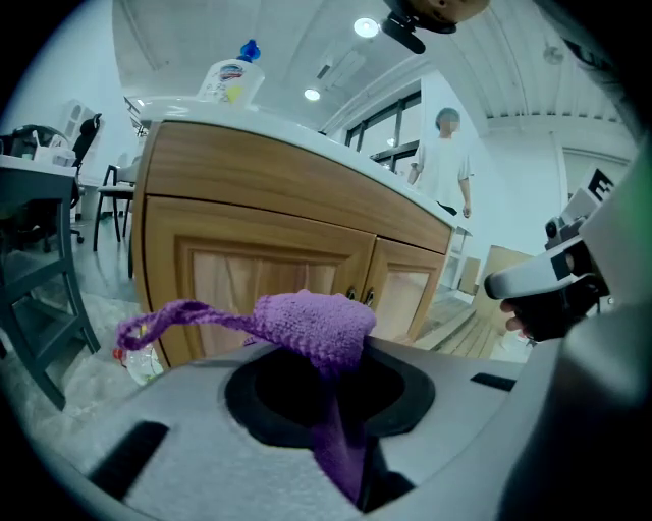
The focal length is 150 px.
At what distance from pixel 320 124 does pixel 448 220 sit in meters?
6.67

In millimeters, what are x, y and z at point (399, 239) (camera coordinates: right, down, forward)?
(125, -30, 244)

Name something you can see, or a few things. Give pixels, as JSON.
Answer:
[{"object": "small clear bottle", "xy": [136, 357]}]

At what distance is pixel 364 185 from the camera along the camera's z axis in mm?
186

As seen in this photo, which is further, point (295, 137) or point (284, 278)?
point (284, 278)

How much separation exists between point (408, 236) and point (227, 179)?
27.4 cm

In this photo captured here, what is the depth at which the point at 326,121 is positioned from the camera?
15.045 ft

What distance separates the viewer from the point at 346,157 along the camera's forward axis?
0.17 metres

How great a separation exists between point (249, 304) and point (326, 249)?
114 mm

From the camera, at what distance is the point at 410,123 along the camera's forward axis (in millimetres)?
2731

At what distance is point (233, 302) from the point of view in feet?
0.52

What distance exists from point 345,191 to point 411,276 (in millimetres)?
232

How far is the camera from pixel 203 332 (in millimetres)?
145

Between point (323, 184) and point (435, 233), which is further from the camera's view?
point (435, 233)

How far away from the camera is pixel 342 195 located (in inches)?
6.95

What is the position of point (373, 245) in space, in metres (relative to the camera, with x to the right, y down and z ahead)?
(0.069, -0.017, 0.218)

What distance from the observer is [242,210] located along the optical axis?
0.13m

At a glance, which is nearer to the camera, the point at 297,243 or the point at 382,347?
the point at 382,347
